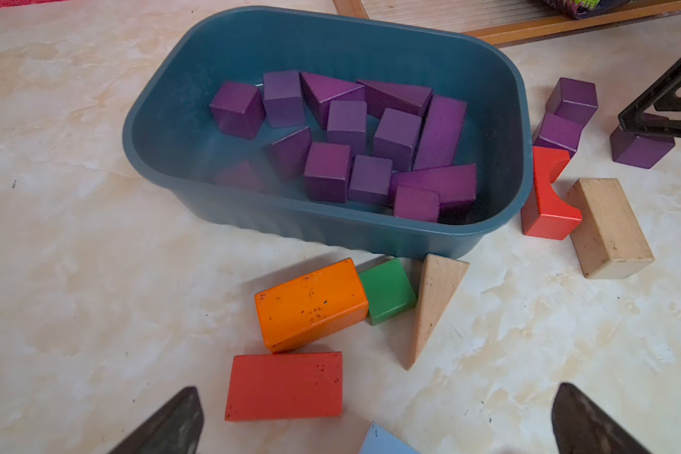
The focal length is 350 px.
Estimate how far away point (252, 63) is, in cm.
28.7
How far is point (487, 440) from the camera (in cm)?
18.7
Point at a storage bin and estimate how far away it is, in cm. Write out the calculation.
Pixel: (141, 133)
Opposite edges: (136, 100), (531, 160)
Apparent size = sqrt((531 - 136)^2 + (160 - 100)^2) = 400 px
Physical size: about 24.2 cm
Distance from the camera = focal length * physical size / apparent size = 350 * 24.2 / 400 = 21.2 cm
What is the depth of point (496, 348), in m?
0.21
